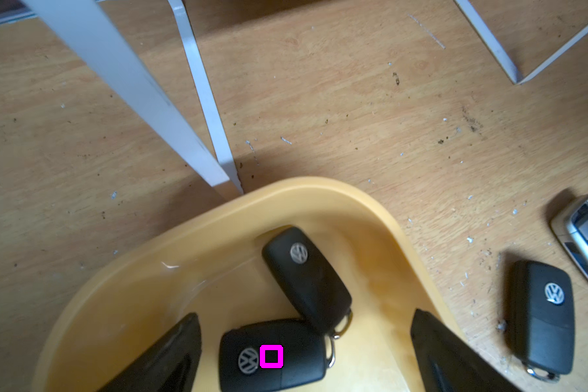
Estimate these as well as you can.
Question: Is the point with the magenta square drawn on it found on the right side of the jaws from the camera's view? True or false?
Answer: false

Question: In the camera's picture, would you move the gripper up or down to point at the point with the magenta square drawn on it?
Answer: Go down to aim at the point with the magenta square drawn on it.

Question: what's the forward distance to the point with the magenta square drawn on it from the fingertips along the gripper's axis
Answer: 0.012 meters forward.

